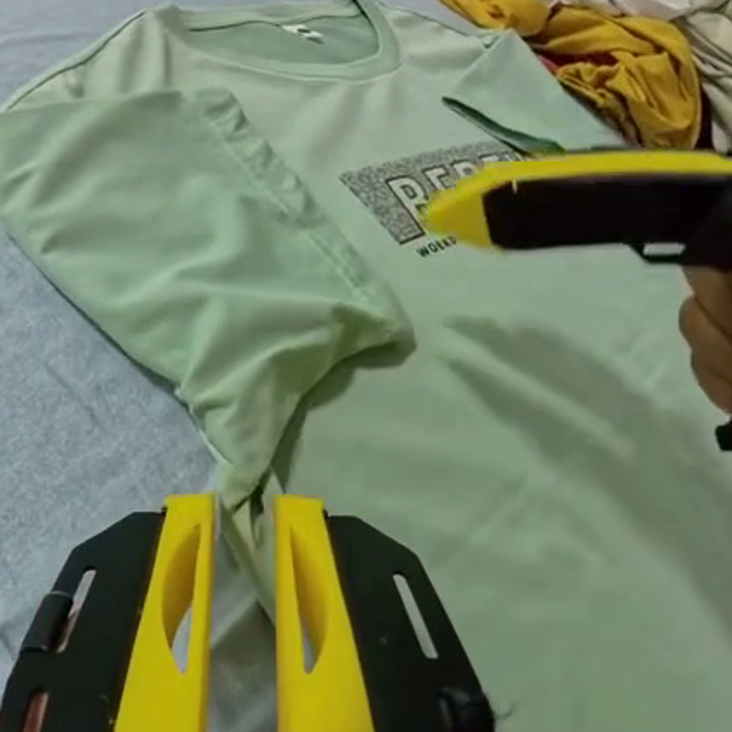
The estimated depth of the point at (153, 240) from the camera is 9.2 in.
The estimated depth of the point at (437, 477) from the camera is 9.2 in.
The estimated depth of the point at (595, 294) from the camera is 14.4 in.
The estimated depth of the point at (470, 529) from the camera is 9.0 in.
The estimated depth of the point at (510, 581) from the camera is 8.9 in.
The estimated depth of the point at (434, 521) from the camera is 8.8 in.
